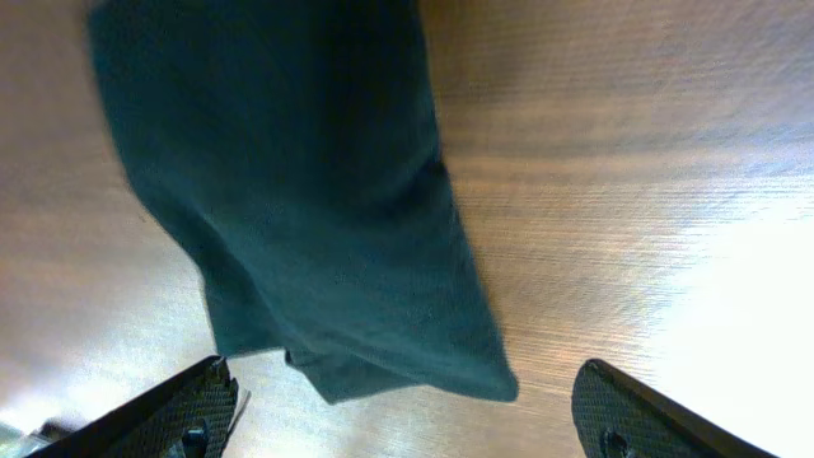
Question: remaining end effector advance to the navy garment seen at (267, 96)?
1: 116mm 2: 31mm 3: 60mm 4: 16mm
Answer: 3

Question: How far to the left or right of where the gripper is pointing is the navy garment seen at (267, 96)?
1: left: 42mm 2: right: 42mm
Answer: 1

